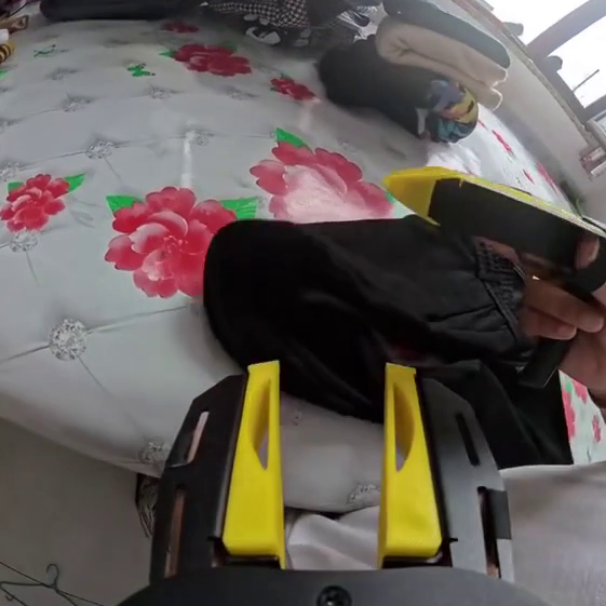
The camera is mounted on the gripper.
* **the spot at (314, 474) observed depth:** 23 centimeters
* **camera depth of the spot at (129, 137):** 31 centimeters
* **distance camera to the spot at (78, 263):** 23 centimeters
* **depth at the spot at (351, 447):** 26 centimeters
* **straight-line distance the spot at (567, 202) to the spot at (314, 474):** 218 centimeters
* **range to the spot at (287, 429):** 24 centimeters
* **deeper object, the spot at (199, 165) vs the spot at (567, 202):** the spot at (567, 202)
